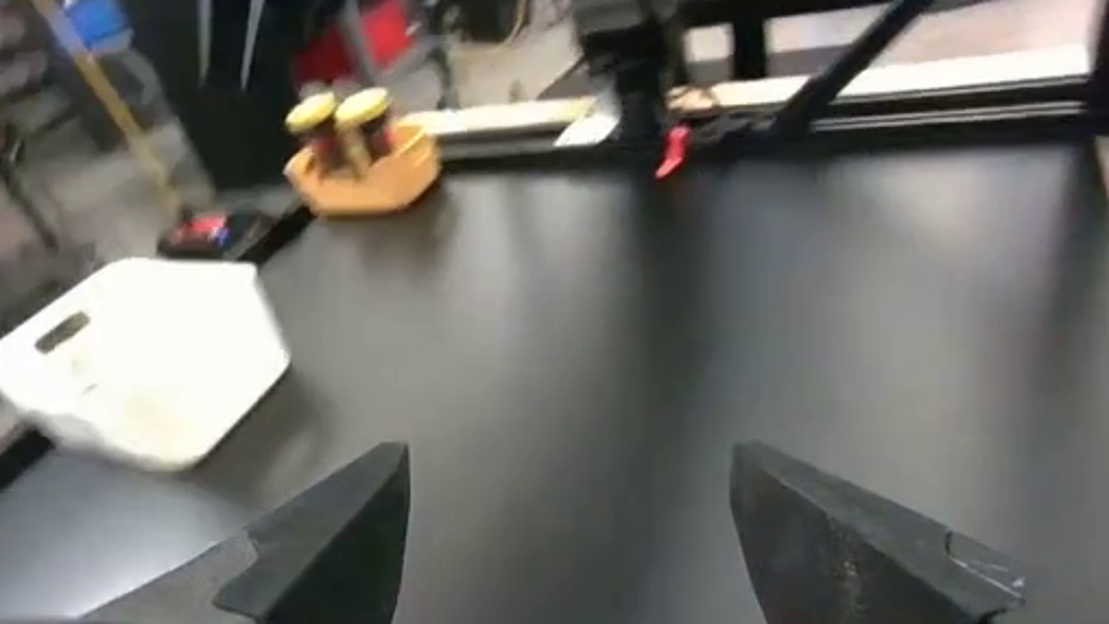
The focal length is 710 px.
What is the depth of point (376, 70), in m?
3.046
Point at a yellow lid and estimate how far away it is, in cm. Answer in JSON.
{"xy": [315, 110], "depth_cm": 73.1}
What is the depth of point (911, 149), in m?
0.562
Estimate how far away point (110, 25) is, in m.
3.184
